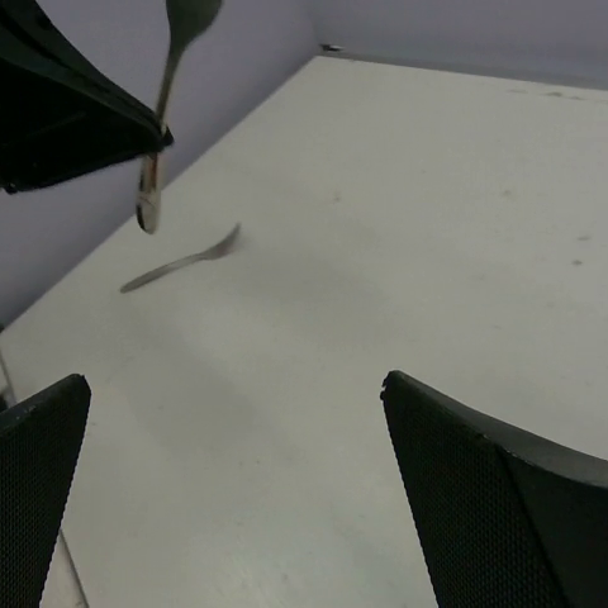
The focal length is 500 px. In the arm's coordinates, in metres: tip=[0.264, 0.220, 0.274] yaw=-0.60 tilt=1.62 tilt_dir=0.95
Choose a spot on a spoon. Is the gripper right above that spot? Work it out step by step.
Spoon: at (185, 19)
Going straight down, the gripper lands at: (422, 582)
Error right in the picture ≈ 0.011 m (measured parallel to the ground, though from here the point appears left of the landing spot)
Error up in the picture ≈ 0.111 m
Picture right, in the arm's axes = (cos(yaw), sin(yaw)) = (cos(-0.60), sin(-0.60)) = (0.825, -0.565)
Picture up, in the arm's axes = (-sin(yaw), cos(yaw)) = (0.565, 0.825)
Move = error right × picture right + error up × picture up = 0.011 × (0.825, -0.565) + 0.111 × (0.565, 0.825) = (0.072, 0.085) m
Target = tip + move = (0.264, 0.220) + (0.072, 0.085) = (0.336, 0.305) m
Distance to move = √(0.072² + 0.085²) = 0.111 m
Lined up (within 0.02 m)? 0.111 ≥ 0.02, so no
